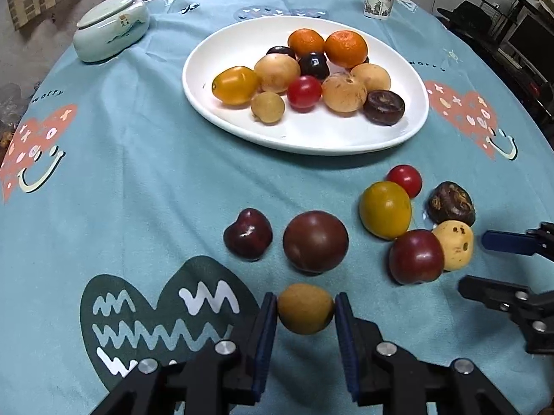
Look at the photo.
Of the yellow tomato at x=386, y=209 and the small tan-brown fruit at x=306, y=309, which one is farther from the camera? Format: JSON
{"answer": "yellow tomato"}

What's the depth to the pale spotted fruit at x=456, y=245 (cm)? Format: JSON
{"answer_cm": 16.4}

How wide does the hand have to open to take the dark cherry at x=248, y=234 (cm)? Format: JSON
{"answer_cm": 2.7}

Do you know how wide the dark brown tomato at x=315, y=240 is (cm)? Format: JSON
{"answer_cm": 4.0}

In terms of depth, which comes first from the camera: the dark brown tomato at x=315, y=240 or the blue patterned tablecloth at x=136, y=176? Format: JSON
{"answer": "dark brown tomato"}

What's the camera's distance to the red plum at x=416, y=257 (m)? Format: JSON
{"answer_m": 0.153}

